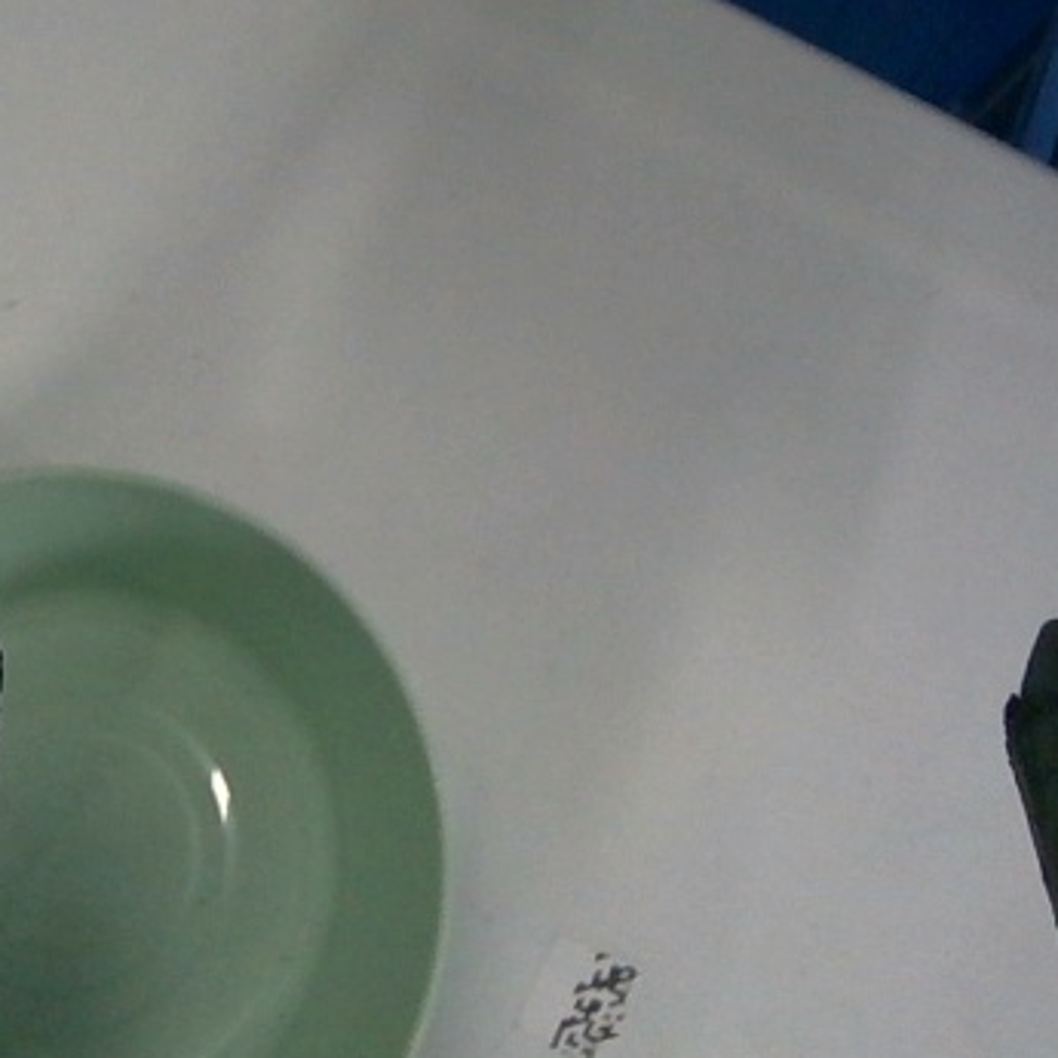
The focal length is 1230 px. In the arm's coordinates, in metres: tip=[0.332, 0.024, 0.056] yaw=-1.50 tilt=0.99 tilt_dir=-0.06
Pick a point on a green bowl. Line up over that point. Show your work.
Green bowl: at (167, 801)
Where the gripper would land: (316, 806)
Gap right in the picture ≈ -0.027 m
Gap up in the picture ≈ 0.001 m
Picture right, in the arm's axes = (cos(yaw), sin(yaw)) = (cos(-1.50), sin(-1.50)) = (0.071, -0.997)
Picture up, in the arm's axes = (-sin(yaw), cos(yaw)) = (0.997, 0.071)
Move = gap right * picture right + gap up * picture up = -0.027 * (0.071, -0.997) + 0.001 * (0.997, 0.071) = (-0.001, 0.027) m
Target = tip + move = (0.332, 0.024) + (-0.001, 0.027) = (0.331, 0.051) m
Length of the move = sqrt((-0.001)^2 + 0.027^2) = 0.027 m
Lined up already (within 0.02 m)? 0.027 >= 0.02, so no
